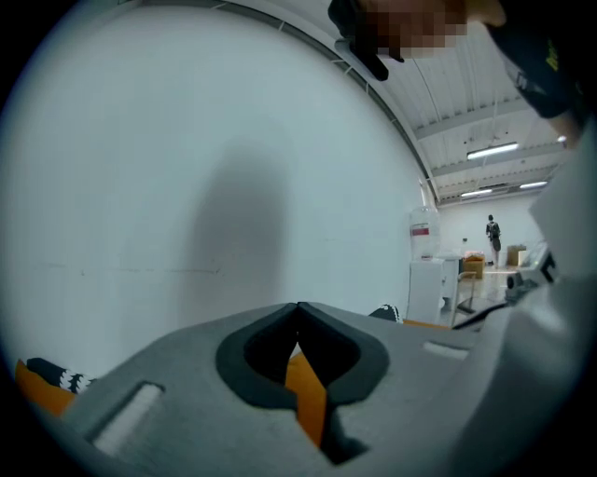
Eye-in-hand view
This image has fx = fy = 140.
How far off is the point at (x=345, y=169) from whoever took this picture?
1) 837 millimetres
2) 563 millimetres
2) 563 millimetres
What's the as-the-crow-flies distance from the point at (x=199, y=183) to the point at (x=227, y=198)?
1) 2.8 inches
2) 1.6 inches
1) 2.8 inches
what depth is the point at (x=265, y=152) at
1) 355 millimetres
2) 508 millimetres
1) 355 millimetres
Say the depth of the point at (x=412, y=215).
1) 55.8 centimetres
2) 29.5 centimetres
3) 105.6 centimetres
3) 105.6 centimetres
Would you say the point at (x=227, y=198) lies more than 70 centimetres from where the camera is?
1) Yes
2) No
2) No
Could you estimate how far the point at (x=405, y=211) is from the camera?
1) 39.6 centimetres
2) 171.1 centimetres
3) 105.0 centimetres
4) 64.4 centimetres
3) 105.0 centimetres
